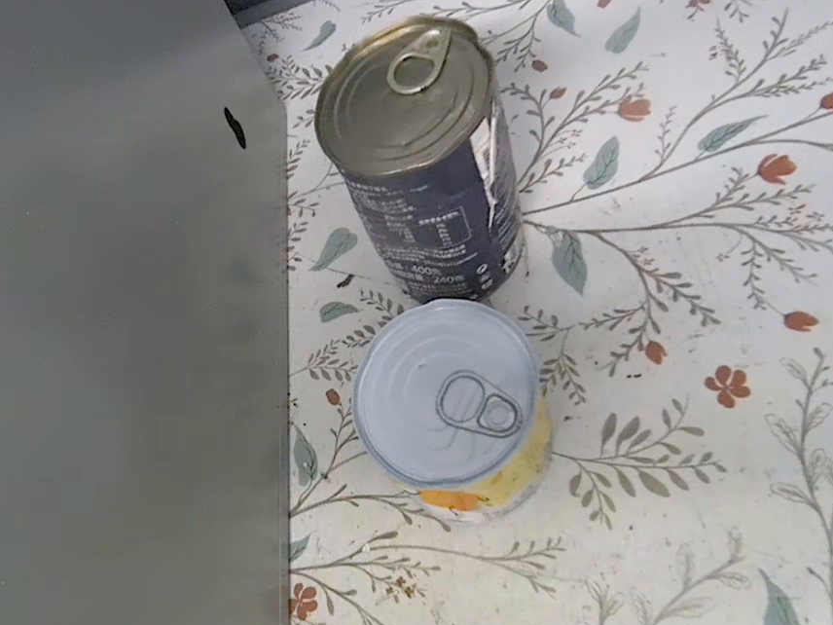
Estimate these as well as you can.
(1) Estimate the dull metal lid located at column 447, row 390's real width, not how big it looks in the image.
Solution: 2.9in.
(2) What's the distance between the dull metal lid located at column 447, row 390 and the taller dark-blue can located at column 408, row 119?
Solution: 4.0in.
